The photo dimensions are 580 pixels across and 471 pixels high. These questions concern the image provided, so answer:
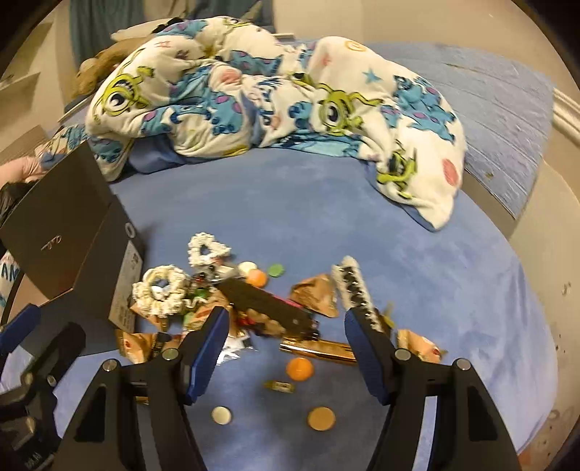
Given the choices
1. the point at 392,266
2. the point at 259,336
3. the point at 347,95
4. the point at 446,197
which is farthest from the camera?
the point at 347,95

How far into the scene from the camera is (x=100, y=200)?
23.7 centimetres

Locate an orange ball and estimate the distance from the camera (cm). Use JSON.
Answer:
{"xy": [299, 369], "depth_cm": 18.8}

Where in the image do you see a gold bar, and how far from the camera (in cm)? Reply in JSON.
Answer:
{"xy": [319, 350], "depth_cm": 20.6}

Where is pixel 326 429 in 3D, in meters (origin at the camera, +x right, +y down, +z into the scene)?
(0.038, 0.169, 0.156)

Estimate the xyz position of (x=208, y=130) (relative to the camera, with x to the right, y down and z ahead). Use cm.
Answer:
(-21.8, -33.6, 53.8)

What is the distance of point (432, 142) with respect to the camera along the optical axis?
0.34m

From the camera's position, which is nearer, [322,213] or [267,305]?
[267,305]

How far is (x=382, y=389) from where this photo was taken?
0.204ft

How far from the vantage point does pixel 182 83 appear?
1.560 feet

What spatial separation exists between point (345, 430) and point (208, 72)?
2.796ft

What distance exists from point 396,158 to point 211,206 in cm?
36.7

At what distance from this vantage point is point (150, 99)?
1.443 ft

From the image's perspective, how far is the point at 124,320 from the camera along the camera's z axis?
22.0 cm

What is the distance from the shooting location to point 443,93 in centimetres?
44.2

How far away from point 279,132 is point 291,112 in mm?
71

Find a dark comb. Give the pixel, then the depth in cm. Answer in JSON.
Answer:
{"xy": [268, 303], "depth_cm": 21.7}

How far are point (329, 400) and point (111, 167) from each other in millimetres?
904

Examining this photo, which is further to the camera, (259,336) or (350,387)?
(259,336)

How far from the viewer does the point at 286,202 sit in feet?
1.31
